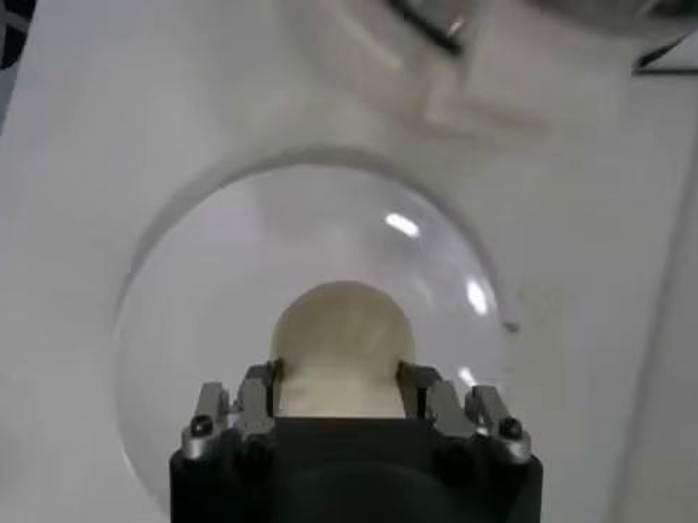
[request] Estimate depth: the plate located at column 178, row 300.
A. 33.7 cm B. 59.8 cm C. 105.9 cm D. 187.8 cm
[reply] A.
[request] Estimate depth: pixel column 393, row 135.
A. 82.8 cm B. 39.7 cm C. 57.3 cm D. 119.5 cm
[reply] B.
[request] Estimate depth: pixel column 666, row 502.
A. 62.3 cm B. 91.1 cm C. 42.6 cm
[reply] C.
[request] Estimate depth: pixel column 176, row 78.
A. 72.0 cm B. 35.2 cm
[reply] B.
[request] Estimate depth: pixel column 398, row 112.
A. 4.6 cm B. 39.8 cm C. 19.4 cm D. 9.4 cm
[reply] B.
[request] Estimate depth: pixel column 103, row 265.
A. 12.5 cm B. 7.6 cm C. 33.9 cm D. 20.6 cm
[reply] C.
